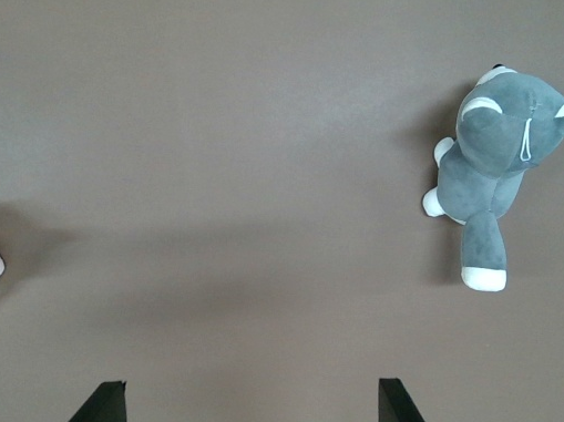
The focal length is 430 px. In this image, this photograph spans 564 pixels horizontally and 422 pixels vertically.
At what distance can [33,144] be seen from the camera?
62.2 centimetres

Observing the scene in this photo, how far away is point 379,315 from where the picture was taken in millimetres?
648

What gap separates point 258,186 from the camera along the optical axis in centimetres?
62.6

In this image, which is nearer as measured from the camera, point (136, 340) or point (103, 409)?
point (103, 409)

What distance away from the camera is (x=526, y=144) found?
470mm

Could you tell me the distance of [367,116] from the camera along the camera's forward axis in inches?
24.08

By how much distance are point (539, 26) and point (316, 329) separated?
0.531 metres

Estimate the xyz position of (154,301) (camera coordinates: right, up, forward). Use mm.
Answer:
(-195, -139, 649)

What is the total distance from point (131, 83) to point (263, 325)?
402 mm

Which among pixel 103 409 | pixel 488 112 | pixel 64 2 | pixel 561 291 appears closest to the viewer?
pixel 103 409

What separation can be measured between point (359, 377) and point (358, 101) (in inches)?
16.45

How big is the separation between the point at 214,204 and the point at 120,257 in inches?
6.51

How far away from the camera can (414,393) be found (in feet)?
2.175

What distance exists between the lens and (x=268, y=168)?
62.2 cm

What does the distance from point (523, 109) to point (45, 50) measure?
619 millimetres

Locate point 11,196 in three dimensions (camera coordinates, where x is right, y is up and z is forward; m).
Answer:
(-0.401, 0.021, 0.632)

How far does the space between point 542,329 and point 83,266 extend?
708mm

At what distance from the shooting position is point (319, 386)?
663 millimetres

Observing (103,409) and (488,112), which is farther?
(488,112)

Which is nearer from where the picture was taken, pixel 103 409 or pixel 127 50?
pixel 103 409

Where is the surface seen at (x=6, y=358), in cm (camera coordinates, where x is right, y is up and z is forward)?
(-43.8, -23.4, 66.3)

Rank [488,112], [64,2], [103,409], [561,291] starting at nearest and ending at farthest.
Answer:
[103,409] < [488,112] < [64,2] < [561,291]

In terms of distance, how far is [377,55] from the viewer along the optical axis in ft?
1.974
